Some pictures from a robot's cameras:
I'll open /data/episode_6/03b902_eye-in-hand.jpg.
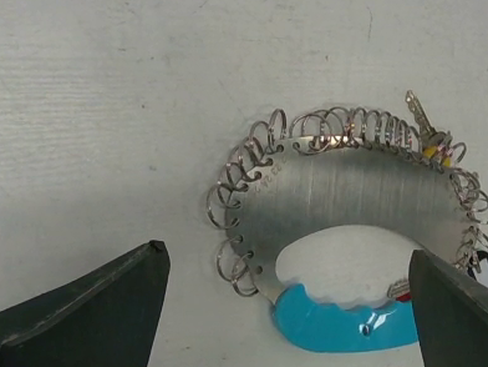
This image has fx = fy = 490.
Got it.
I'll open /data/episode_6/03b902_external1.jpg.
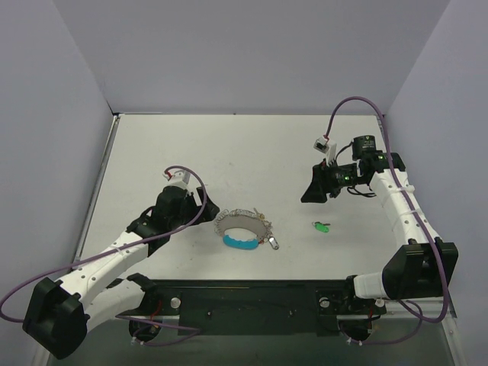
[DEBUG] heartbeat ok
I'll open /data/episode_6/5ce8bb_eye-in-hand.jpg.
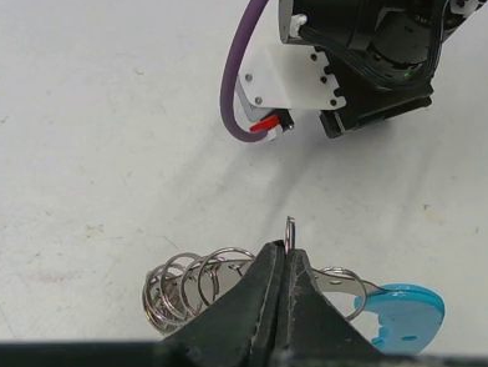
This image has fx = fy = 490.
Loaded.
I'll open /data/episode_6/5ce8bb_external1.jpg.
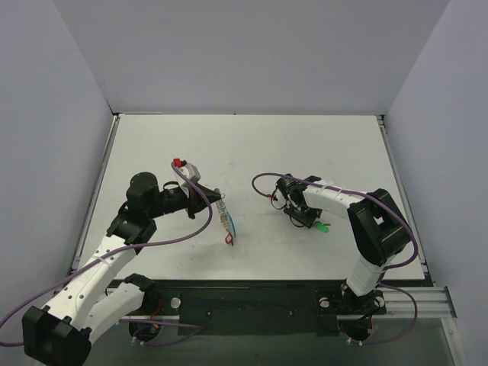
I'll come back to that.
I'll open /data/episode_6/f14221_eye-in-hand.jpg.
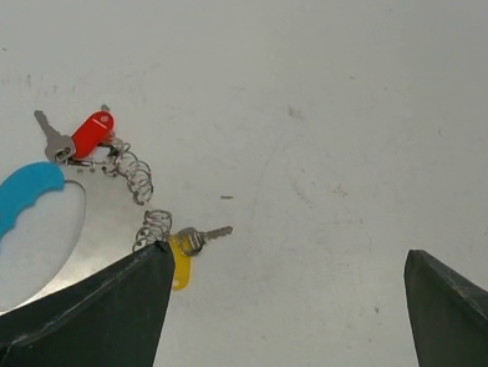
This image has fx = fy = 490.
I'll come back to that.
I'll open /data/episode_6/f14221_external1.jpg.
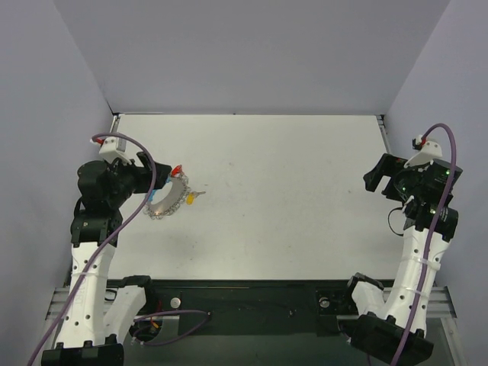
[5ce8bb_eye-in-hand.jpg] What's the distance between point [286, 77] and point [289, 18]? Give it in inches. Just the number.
3.1

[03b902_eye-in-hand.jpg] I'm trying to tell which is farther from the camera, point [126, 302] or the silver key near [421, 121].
silver key near [421, 121]

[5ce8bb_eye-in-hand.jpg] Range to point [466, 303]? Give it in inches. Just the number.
15.1

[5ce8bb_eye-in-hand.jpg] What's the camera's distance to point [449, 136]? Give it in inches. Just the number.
18.9

